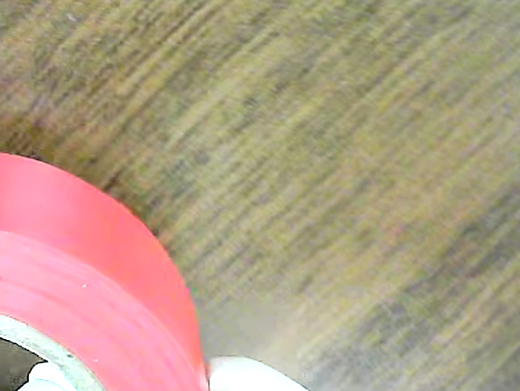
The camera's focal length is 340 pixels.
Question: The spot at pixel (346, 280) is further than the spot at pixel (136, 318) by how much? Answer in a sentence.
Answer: The front-to-back separation from the spot at pixel (136, 318) back to the spot at pixel (346, 280) is 5.4 cm.

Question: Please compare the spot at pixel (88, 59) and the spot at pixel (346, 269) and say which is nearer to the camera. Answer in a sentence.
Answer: In the comparison between the spot at pixel (88, 59) and the spot at pixel (346, 269), the closer to the camera is the spot at pixel (88, 59).

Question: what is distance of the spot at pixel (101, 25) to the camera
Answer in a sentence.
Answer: The picture puts the spot at pixel (101, 25) at a depth of 10.0 cm.

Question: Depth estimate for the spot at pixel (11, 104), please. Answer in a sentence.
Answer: Seen from the camera, the spot at pixel (11, 104) lies at a depth of 9.6 cm.

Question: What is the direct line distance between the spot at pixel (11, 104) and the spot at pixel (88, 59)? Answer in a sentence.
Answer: The straight-line distance between the spot at pixel (11, 104) and the spot at pixel (88, 59) is 2.8 cm.

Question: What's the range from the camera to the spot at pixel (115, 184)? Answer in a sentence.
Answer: The spot at pixel (115, 184) lies at roughly 10.9 cm from the camera.

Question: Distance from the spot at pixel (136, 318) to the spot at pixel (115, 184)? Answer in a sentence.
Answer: The distance separating the spot at pixel (115, 184) and the spot at pixel (136, 318) is roughly 4.7 cm.

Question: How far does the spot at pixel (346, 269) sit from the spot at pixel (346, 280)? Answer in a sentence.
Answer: distance from the spot at pixel (346, 280) to the spot at pixel (346, 269) is roughly 0.4 cm

